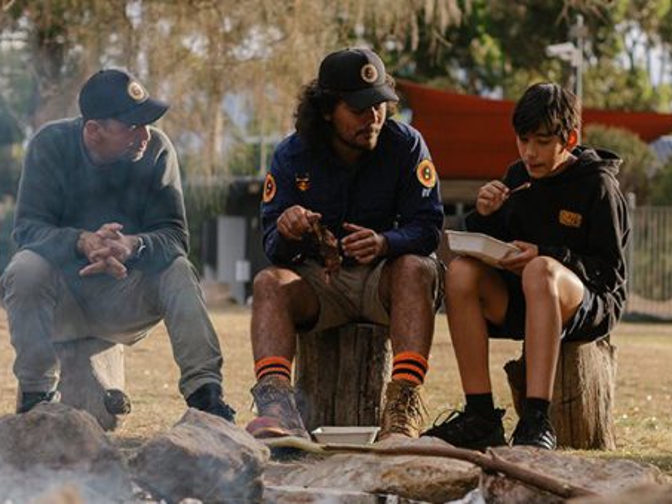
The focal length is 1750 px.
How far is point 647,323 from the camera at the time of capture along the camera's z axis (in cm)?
1832

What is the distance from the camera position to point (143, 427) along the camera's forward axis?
19.7 ft

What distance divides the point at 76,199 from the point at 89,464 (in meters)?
2.04

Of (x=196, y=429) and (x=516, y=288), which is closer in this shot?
(x=196, y=429)

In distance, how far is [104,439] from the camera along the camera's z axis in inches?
149

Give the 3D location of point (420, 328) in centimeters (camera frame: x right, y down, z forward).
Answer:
(24, 22, 504)

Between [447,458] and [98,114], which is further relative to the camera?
[98,114]

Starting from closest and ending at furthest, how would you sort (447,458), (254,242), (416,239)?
(447,458)
(416,239)
(254,242)

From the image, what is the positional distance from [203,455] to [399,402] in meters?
1.36

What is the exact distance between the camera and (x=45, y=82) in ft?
58.6

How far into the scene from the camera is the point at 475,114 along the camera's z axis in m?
21.0

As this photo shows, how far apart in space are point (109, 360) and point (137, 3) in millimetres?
10216

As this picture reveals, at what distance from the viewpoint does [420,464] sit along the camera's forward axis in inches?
149

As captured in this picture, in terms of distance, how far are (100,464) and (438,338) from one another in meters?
9.74

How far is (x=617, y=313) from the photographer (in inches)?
210

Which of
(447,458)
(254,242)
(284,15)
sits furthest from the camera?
(254,242)

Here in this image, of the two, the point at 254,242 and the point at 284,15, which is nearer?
the point at 284,15

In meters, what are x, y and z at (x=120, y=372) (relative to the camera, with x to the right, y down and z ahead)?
(-0.73, 0.41, 5.99)

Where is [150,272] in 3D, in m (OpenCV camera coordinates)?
(-0.58, 0.06, 5.50)

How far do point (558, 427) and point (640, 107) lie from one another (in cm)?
2758

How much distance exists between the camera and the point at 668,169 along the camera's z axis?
2086cm

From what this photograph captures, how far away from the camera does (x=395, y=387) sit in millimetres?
5003

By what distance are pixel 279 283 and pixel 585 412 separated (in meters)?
1.07
